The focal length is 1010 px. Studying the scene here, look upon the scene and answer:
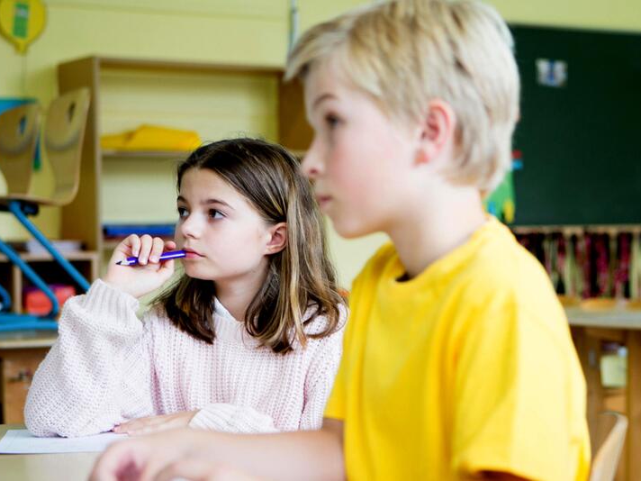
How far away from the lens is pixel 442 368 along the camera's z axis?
2.56 ft

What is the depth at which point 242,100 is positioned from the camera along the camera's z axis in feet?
18.2

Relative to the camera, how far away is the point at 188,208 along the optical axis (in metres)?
1.75

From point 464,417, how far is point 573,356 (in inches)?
3.9

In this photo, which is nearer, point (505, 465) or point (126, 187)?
point (505, 465)

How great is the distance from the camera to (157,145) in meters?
4.99

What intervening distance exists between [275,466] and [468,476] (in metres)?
0.26

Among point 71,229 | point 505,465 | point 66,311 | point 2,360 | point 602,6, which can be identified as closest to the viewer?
point 505,465

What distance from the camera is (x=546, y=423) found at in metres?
0.72

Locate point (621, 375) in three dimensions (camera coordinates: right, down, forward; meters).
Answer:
(1.91, 0.85, 6.37)

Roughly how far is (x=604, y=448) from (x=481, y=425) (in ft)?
1.02

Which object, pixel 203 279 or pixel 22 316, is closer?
pixel 203 279

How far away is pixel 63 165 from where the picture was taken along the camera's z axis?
11.4 ft

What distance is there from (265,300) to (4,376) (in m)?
1.18

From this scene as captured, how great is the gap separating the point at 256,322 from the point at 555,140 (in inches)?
185

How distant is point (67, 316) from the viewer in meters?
1.55

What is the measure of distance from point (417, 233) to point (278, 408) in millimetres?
898

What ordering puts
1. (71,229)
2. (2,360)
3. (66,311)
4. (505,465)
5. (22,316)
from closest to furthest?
(505,465) < (66,311) < (2,360) < (22,316) < (71,229)

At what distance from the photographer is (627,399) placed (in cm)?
352

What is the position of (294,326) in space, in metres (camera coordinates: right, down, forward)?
(-0.04, 0.15, 1.72)

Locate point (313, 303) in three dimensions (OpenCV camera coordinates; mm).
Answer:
(-12, 111, 1797)

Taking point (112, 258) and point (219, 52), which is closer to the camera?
point (112, 258)

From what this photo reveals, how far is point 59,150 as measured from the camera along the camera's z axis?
3512 mm
